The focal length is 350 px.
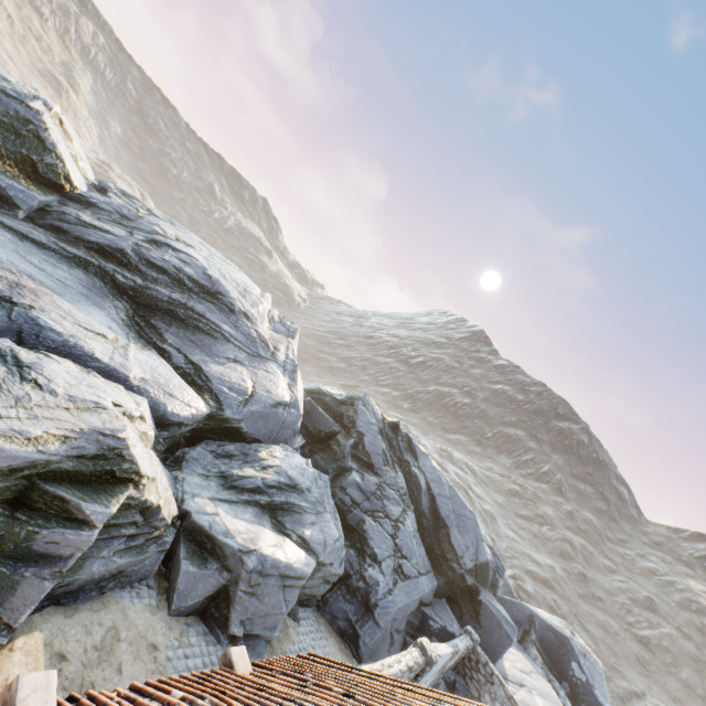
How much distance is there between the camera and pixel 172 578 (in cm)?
953

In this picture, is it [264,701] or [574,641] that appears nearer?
[264,701]

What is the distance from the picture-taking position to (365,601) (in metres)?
14.3

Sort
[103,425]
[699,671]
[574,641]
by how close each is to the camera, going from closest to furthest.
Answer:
1. [103,425]
2. [574,641]
3. [699,671]

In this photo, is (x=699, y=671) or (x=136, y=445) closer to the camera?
(x=136, y=445)

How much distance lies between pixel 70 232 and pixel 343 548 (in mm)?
16138

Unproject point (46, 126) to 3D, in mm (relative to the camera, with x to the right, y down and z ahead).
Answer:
(-12025, -8905, 13867)

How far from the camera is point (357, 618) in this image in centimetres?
1398

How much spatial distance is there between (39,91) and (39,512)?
379ft

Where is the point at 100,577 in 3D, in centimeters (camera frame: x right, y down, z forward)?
(-573, 510, 802)

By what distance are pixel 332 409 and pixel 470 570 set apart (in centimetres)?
1158

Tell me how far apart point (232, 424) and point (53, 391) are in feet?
21.2

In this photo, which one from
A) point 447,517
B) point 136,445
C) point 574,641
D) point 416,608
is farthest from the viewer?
point 574,641

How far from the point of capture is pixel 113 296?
13234 mm

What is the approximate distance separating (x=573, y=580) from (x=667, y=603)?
78.7 ft

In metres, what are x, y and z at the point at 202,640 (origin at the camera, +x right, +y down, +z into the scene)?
(-3.93, 7.50, 9.22)

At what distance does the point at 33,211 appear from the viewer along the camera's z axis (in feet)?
44.3

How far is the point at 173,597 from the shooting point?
909 cm

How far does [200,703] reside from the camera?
423cm

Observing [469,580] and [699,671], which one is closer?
[469,580]

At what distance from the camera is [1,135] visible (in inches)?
511

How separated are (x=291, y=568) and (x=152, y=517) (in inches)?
173

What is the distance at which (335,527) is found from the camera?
13.7 m
